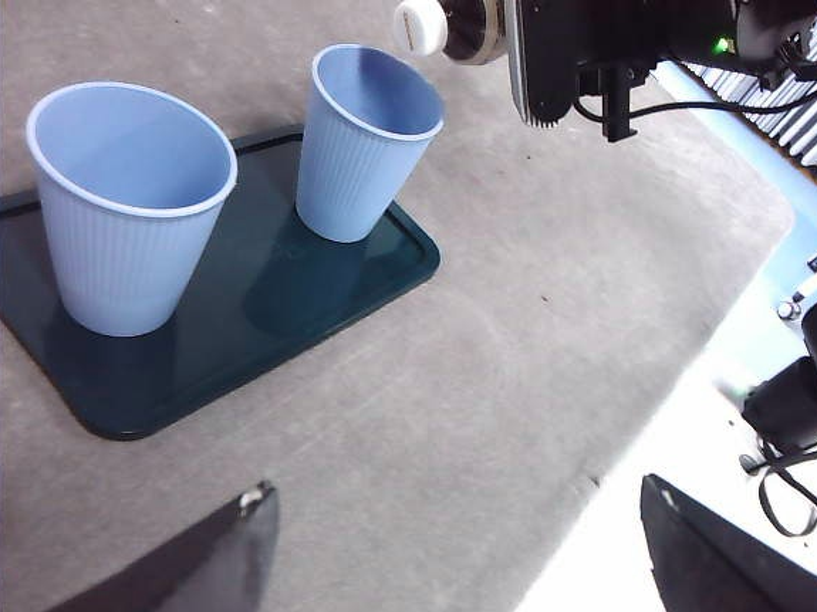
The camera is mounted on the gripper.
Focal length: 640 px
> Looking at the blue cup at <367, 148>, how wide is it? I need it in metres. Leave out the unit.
0.074
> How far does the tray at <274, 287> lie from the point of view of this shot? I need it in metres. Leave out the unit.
0.412
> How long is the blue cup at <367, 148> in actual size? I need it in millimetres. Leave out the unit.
123
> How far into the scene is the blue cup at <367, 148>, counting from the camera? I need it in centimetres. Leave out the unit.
38.3
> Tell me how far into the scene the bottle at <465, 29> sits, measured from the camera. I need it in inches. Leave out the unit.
15.5
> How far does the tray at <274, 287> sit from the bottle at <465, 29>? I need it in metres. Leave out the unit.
0.198
